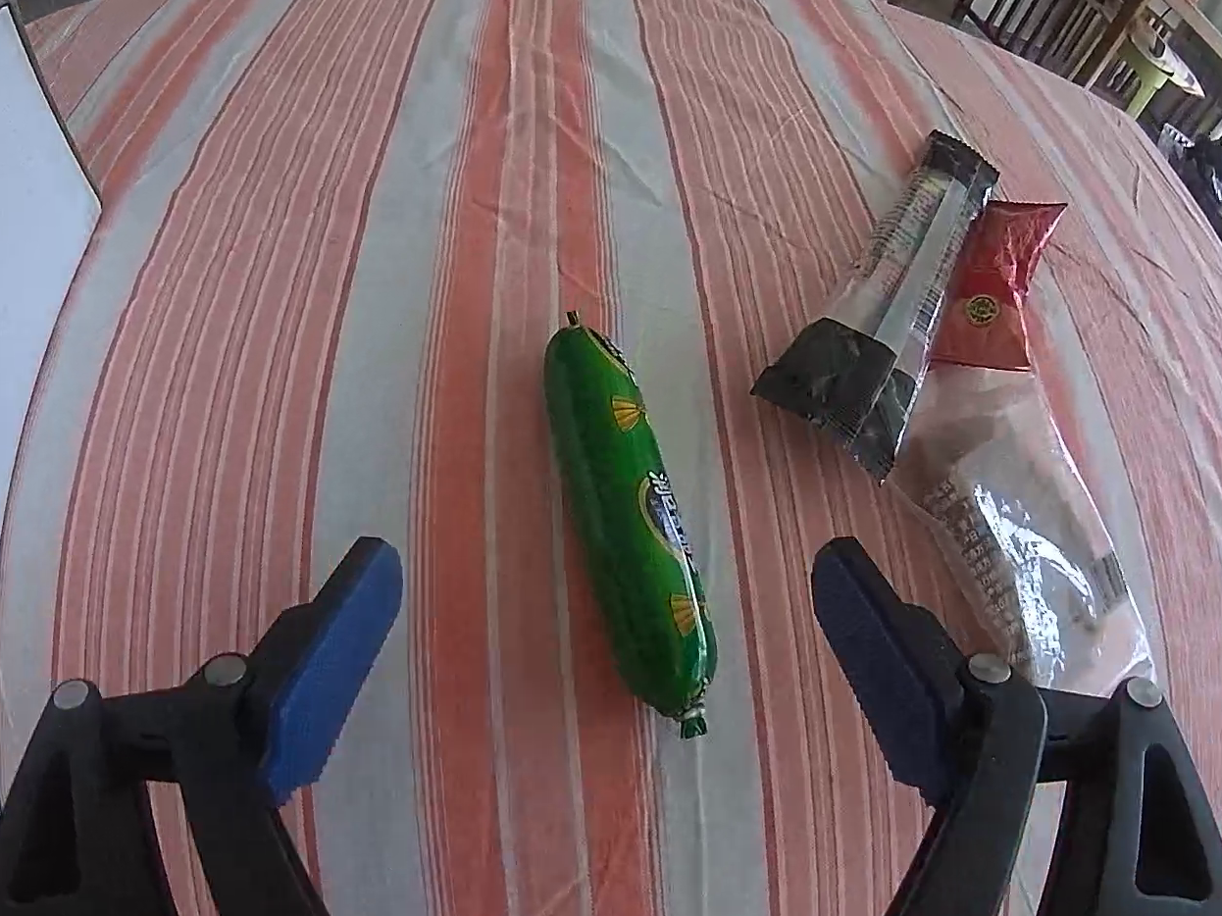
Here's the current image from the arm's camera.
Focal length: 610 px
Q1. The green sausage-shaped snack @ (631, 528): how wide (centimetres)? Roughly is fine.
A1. 2 centimetres

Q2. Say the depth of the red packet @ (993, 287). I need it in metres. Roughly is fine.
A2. 0.18 metres

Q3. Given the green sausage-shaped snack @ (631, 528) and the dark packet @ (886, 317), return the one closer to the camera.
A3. the green sausage-shaped snack

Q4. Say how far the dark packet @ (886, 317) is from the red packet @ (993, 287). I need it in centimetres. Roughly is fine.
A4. 5 centimetres

